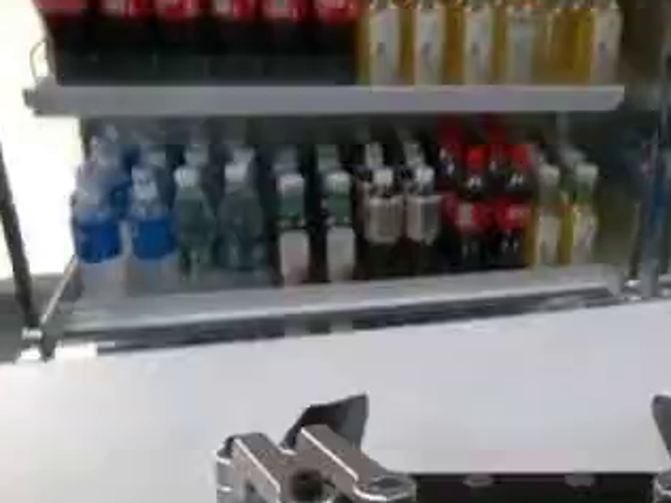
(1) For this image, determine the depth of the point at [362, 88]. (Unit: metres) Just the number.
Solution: 1.047
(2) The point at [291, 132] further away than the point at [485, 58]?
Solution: yes
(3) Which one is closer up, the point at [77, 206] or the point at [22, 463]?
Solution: point at [22, 463]
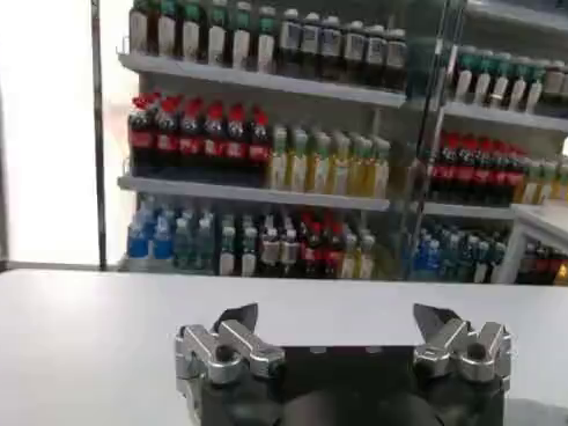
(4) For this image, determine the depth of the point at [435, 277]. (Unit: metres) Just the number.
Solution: 1.440
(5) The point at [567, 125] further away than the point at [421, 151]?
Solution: yes
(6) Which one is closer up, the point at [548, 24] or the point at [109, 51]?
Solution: point at [548, 24]
